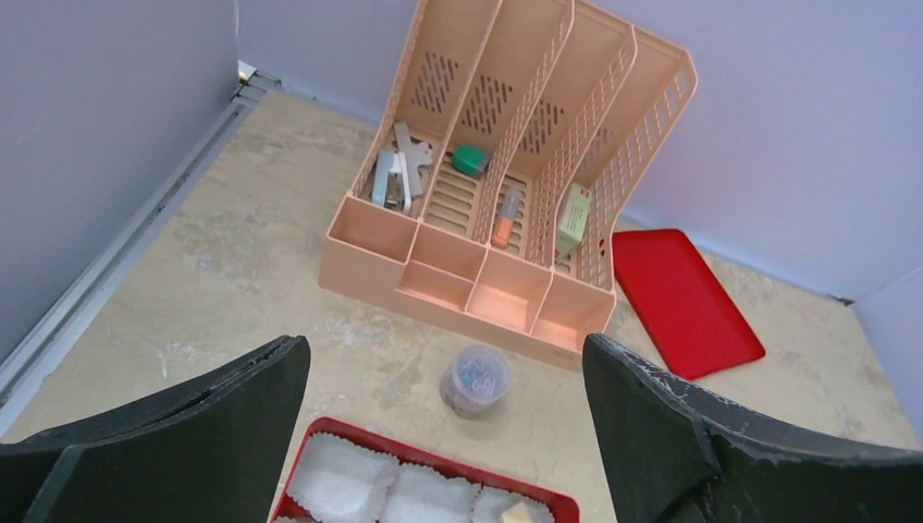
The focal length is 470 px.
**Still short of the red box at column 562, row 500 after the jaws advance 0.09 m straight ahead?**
no

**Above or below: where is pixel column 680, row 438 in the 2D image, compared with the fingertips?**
Pixel column 680, row 438 appears below the fingertips in the 2D image.

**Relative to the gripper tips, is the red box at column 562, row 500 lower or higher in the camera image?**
The red box at column 562, row 500 is lower in the camera image.

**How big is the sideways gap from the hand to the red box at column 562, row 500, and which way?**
Probably 93 mm right.

